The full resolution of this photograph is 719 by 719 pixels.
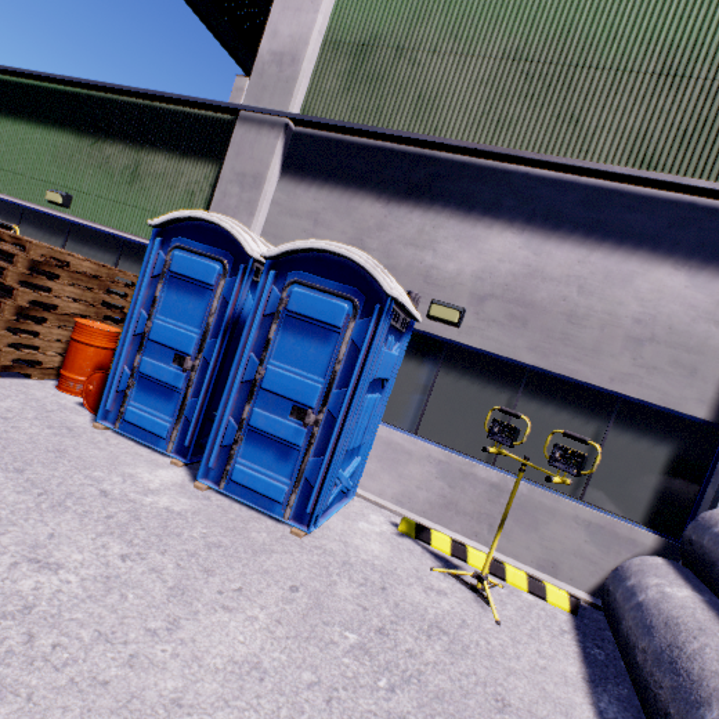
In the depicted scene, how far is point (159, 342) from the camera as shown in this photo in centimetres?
546

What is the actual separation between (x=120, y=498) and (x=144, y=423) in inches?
59.6

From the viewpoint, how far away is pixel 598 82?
588 cm

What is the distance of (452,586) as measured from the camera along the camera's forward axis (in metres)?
4.48

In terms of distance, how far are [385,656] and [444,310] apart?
13.8 feet

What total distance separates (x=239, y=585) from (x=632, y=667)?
3.27m

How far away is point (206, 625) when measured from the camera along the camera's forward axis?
282 centimetres

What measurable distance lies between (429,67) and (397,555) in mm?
6739

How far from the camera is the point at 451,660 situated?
3.28 meters

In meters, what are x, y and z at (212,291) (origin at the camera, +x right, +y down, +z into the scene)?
(-1.75, -0.80, 5.36)

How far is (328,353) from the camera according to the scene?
15.1ft

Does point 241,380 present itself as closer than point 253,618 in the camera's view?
No

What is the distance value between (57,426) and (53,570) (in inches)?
113

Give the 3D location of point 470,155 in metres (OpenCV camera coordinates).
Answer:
(1.56, -2.83, 6.31)

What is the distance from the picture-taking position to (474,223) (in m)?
6.26

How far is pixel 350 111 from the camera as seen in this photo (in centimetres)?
708

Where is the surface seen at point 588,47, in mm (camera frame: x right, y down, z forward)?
(2998, -4056, 5965)

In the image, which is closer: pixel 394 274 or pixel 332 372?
pixel 332 372

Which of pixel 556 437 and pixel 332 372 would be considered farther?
pixel 556 437

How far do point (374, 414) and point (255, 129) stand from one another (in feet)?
16.8

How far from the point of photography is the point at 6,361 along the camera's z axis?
243 inches

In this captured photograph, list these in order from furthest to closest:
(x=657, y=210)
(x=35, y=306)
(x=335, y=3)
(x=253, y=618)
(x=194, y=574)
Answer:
(x=335, y=3), (x=35, y=306), (x=657, y=210), (x=194, y=574), (x=253, y=618)

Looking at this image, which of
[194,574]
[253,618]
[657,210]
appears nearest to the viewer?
[253,618]
